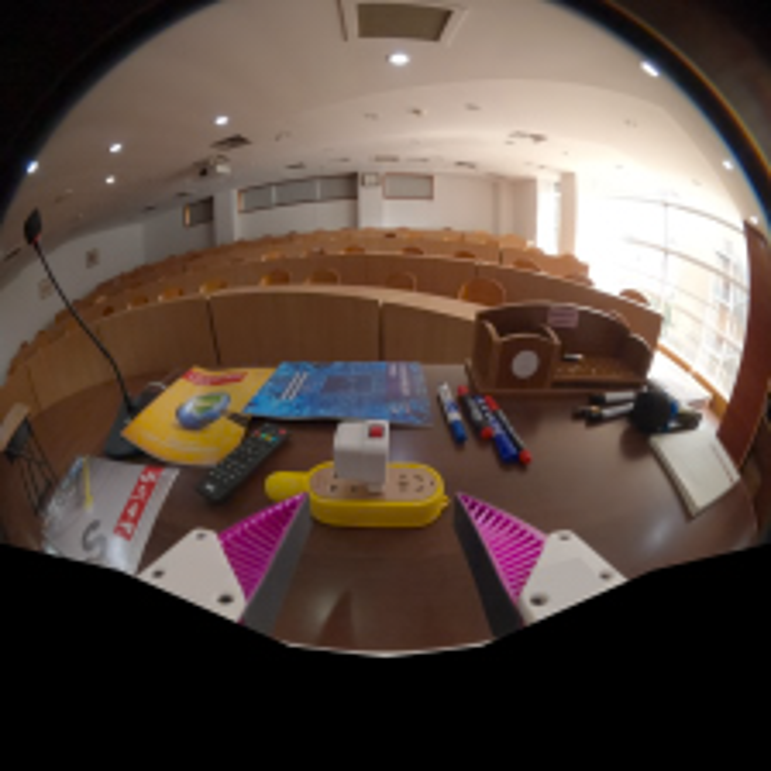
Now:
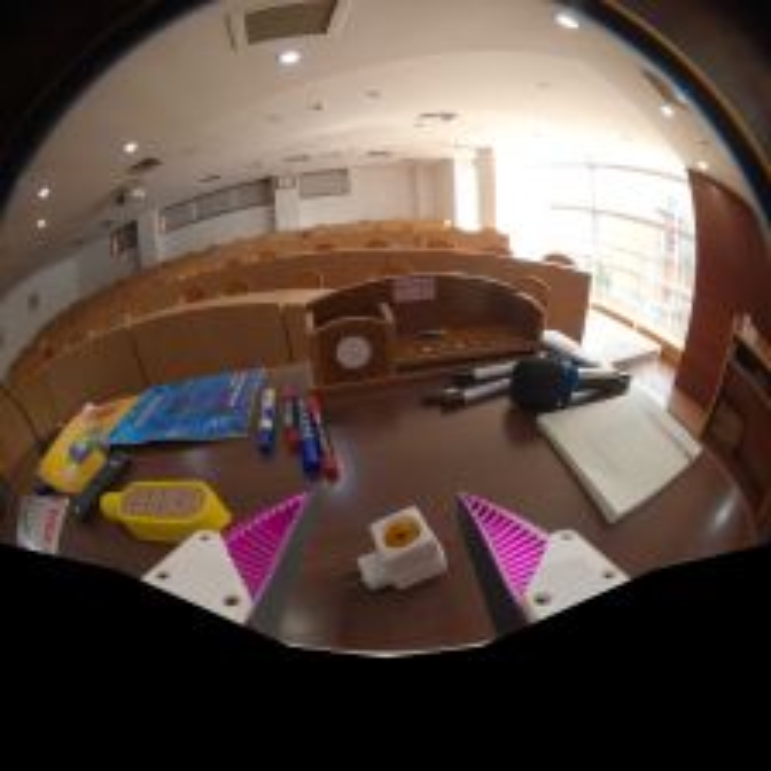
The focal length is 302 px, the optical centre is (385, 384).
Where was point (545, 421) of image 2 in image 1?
[656, 442]
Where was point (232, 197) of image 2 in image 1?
[316, 188]
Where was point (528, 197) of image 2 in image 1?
[606, 228]
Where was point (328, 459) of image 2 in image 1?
[524, 454]
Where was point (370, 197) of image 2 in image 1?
[453, 207]
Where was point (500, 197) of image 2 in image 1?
[580, 224]
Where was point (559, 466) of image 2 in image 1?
[665, 474]
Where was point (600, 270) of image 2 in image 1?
[667, 311]
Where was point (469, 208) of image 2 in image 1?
[549, 231]
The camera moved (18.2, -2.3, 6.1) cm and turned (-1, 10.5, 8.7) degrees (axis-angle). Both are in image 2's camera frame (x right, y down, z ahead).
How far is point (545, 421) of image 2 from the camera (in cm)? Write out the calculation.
In image 1: (656, 442)
Lens distortion: too large to triangulate
Depth ≈ 34.7 cm
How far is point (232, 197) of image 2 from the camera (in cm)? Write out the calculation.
In image 1: (316, 188)
Lens distortion: too large to triangulate
Depth ≈ 530.3 cm
